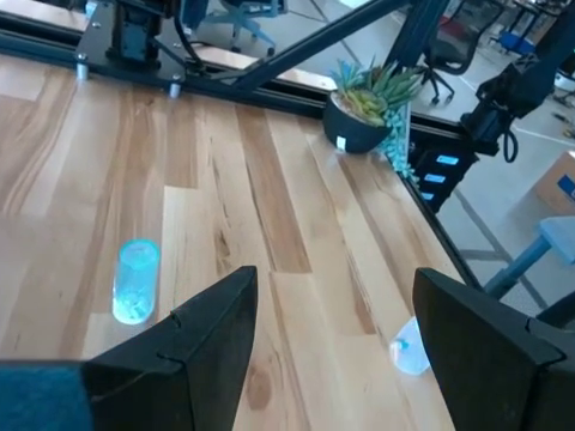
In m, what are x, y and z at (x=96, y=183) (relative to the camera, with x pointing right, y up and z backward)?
(-0.170, 0.028, -0.355)

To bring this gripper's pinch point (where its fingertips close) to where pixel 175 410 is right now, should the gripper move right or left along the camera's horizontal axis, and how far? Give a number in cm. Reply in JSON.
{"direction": "left", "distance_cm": 3.1}

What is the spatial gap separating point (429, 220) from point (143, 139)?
351 millimetres

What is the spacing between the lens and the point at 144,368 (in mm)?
57

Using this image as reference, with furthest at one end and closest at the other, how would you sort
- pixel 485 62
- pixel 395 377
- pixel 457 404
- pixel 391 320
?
1. pixel 485 62
2. pixel 391 320
3. pixel 395 377
4. pixel 457 404

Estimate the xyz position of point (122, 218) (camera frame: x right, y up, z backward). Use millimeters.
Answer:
(-138, -3, -334)

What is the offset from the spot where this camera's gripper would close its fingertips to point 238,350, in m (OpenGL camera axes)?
(-0.026, -0.009, 0.024)

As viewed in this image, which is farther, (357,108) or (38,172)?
(357,108)

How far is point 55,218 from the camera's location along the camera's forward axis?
1.028 feet

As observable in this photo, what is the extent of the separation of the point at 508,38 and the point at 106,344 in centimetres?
571.1

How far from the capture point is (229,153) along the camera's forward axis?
454 mm

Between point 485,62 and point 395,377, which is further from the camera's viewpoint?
point 485,62

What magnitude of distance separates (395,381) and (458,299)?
245mm

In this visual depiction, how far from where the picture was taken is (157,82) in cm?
49.9

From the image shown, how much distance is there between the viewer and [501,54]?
4782mm

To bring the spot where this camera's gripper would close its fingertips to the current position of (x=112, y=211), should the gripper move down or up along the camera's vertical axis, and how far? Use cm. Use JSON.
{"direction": "up", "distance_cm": 2.4}

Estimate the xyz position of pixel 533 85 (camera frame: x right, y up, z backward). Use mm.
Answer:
(412, 218, -625)

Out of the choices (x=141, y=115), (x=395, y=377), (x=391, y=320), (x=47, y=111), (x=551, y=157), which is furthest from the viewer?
(x=551, y=157)

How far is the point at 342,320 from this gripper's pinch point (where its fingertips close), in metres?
0.228

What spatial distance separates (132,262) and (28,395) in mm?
212

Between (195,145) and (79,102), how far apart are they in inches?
5.24

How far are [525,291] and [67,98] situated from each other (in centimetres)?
203.4

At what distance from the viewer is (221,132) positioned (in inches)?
19.03

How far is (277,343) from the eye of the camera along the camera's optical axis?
11.38 inches

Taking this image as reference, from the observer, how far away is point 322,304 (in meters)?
0.330

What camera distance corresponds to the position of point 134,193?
36.1 centimetres

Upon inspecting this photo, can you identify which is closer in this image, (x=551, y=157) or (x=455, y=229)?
(x=455, y=229)
